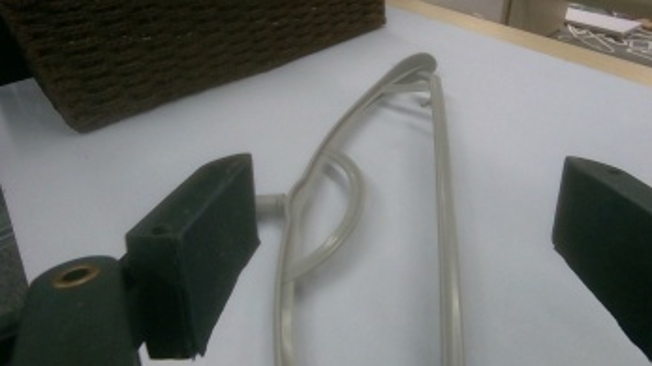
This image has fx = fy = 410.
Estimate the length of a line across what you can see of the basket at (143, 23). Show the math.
Physical size ≈ 37.2 cm
Edges: (13, 39), (383, 8)
Size in the image = √((383 − 13)² + (39 − 8)²) = 371 px
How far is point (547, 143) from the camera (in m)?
0.330
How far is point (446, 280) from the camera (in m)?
0.217
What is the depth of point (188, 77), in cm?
39.3
